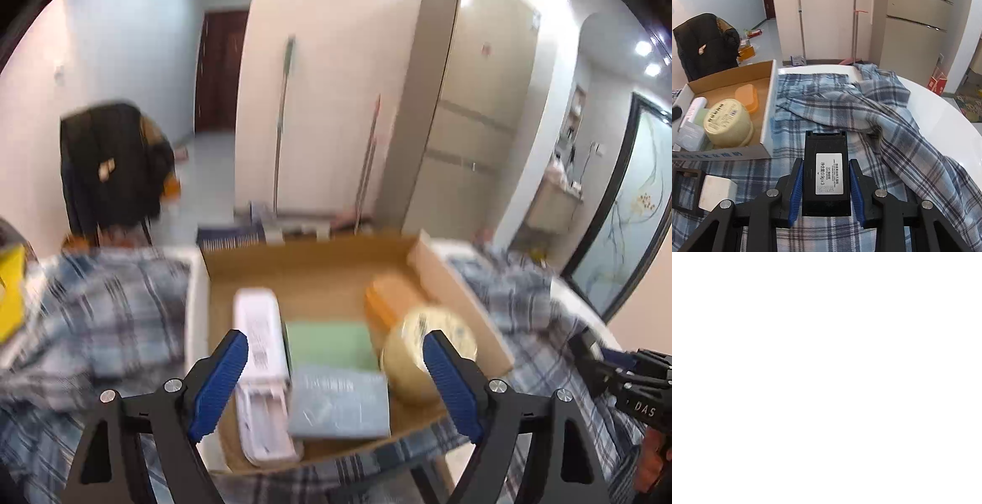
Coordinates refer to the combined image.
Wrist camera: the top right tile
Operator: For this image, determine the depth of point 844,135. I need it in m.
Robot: 0.123 m
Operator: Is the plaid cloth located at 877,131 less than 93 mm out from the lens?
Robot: No
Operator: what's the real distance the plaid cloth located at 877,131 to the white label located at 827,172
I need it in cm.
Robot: 11.6 cm
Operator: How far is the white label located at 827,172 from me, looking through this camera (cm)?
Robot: 10.7 cm
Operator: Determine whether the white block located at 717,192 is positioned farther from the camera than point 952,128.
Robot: No
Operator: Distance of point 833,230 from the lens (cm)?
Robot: 14.6 cm
